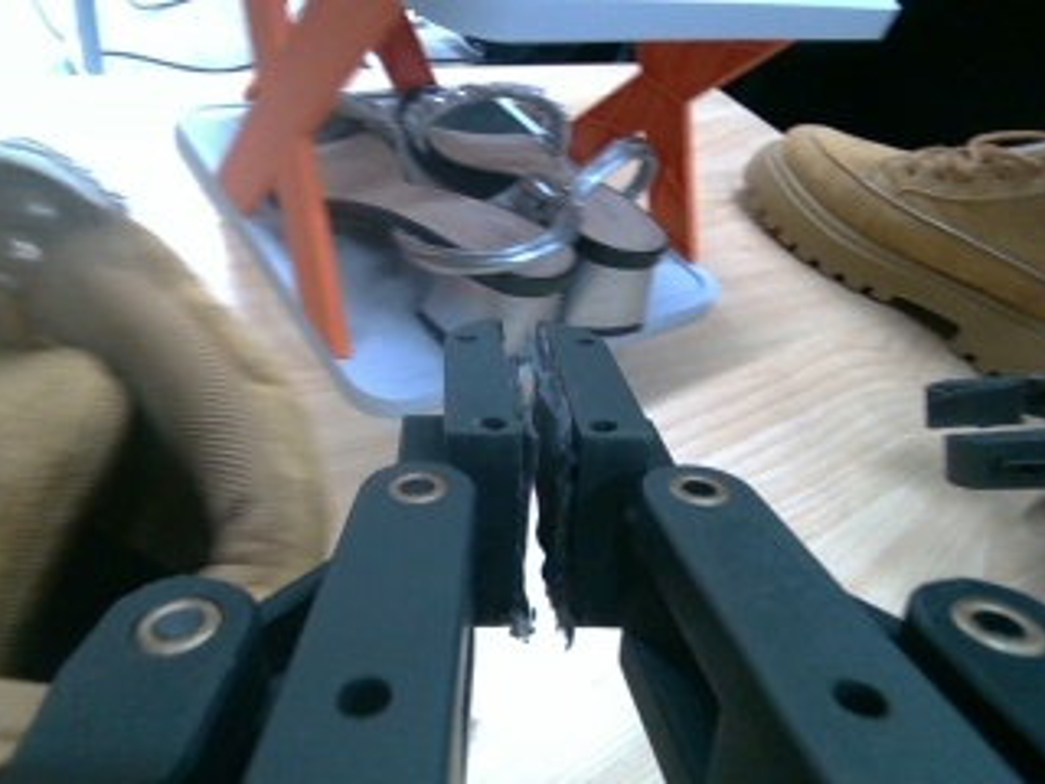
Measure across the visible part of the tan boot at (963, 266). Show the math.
Actual size: about 13.1 cm
Endpoints: (955, 149), (971, 361)
Apparent size = sqrt((971 - 955)^2 + (361 - 149)^2) = 213 px
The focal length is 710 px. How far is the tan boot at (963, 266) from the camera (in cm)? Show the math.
Distance = focal length * actual size / apparent size = 710 * 13.1 / 213 = 43.7 cm
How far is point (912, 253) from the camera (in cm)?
44.0
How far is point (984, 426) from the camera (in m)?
0.344
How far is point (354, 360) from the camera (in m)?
0.306
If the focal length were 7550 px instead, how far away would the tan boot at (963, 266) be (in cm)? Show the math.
Distance = focal length * actual size / apparent size = 7550 * 13.1 / 213 = 464.3 cm
